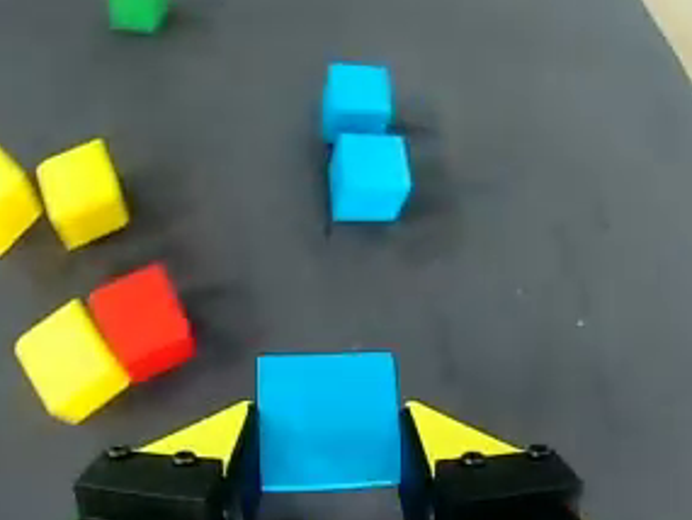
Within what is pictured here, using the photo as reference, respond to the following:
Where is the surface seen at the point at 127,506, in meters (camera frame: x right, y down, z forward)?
(-0.037, 0.042, 0.074)

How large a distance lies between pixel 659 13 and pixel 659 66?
2.266 meters

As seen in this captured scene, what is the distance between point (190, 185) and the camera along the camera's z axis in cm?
23.2

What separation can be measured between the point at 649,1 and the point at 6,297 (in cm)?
273.5

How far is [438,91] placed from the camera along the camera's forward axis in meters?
0.285

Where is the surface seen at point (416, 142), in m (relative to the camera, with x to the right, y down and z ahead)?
(0.037, -0.062, 0.264)

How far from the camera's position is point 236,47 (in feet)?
0.910

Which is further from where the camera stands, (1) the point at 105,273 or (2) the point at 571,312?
(2) the point at 571,312

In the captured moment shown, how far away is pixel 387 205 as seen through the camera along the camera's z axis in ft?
0.752

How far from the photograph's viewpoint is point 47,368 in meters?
0.158

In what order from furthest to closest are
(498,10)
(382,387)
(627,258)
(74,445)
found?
(498,10) > (627,258) > (74,445) > (382,387)

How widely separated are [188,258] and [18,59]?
0.596 feet

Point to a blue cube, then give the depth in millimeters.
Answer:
(329, 419), 117 millimeters

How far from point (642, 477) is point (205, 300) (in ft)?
0.716

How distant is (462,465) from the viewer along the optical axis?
0.287ft

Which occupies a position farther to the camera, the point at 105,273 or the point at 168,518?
the point at 105,273

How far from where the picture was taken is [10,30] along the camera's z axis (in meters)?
0.260

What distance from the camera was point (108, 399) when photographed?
17.8cm
